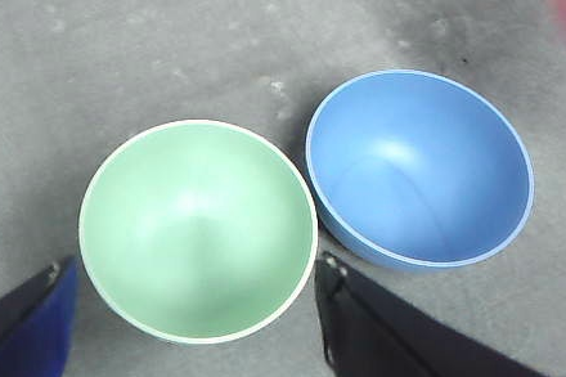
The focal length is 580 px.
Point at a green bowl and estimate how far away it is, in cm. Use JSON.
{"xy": [197, 215], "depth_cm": 44.1}
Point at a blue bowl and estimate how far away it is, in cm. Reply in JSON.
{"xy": [421, 173], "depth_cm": 46.2}
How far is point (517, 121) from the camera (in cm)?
49.8
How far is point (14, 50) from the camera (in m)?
0.530
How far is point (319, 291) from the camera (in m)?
0.130
